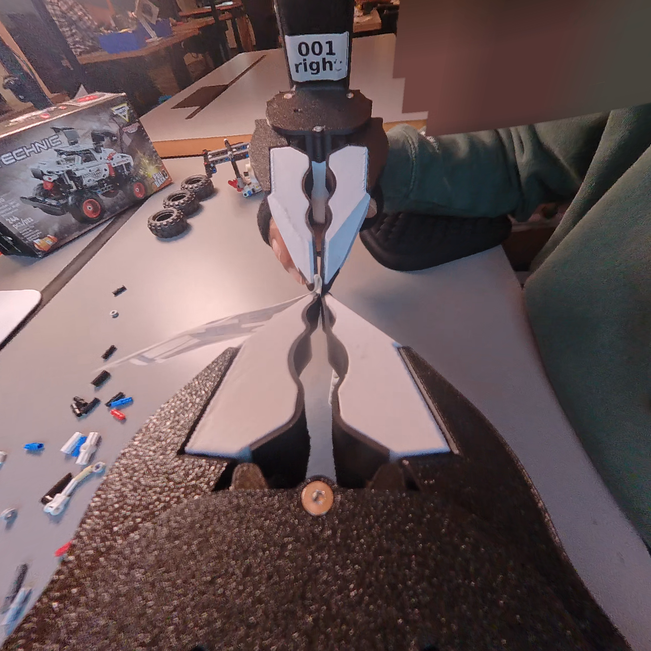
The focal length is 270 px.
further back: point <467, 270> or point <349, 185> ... point <467, 270>
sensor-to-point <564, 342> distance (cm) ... 22
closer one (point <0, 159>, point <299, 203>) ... point <299, 203>
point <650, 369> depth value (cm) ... 17
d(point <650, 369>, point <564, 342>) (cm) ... 5
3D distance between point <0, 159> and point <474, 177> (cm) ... 59
